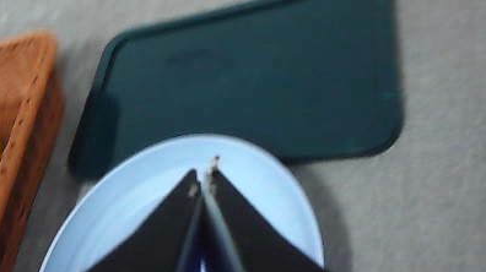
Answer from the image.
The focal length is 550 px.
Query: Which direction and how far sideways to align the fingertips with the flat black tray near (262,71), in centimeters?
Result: Right 4.4 centimeters.
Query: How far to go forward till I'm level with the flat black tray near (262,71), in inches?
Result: About 11.3 inches.
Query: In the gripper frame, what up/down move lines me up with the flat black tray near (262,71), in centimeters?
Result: Down 7.6 centimeters.
